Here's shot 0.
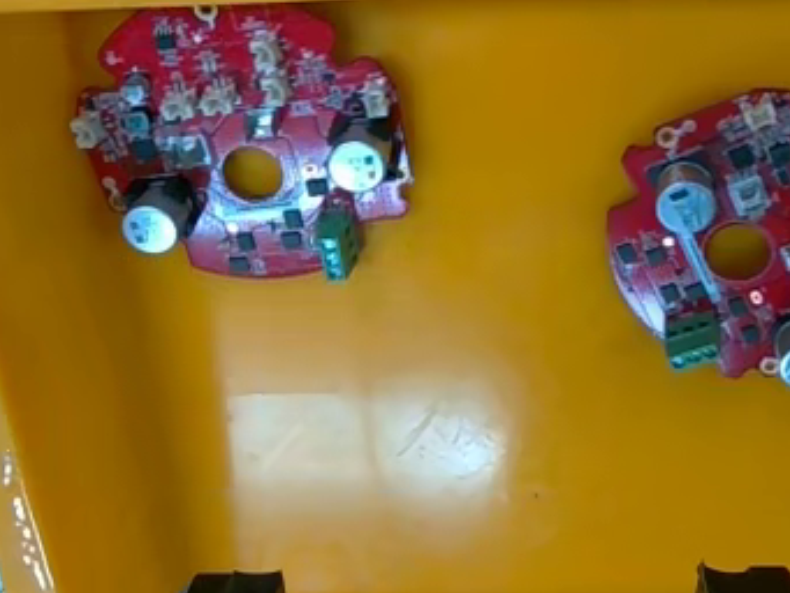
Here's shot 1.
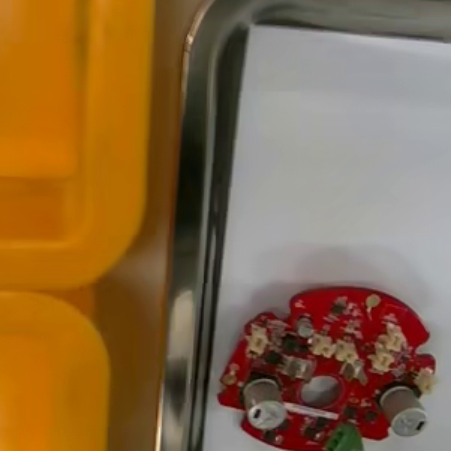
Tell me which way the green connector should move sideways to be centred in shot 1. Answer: Left.
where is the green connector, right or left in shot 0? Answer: Right.
